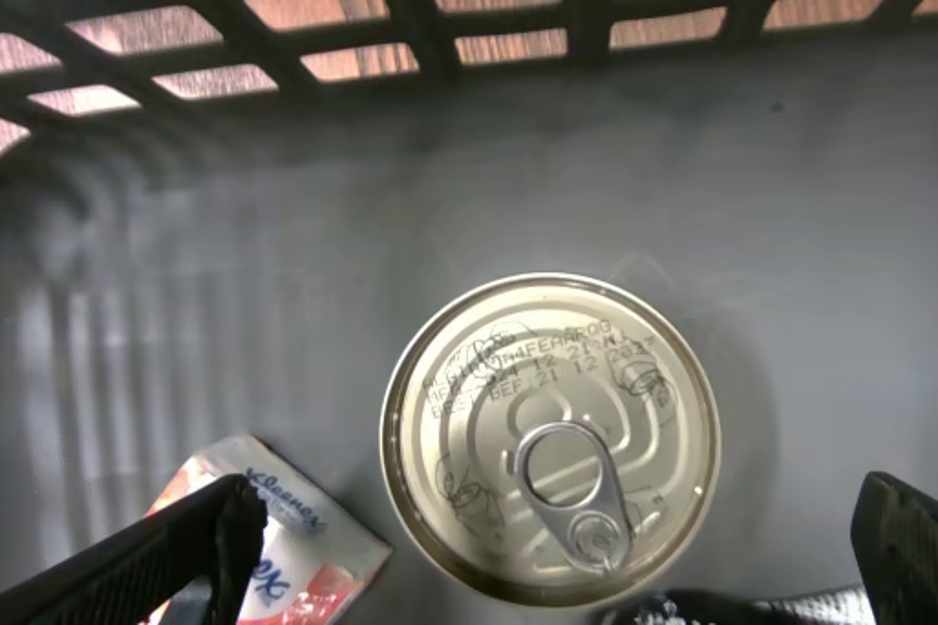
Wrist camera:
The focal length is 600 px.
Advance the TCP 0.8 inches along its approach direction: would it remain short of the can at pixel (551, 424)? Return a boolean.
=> True
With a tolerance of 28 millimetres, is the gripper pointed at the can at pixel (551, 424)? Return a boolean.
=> True
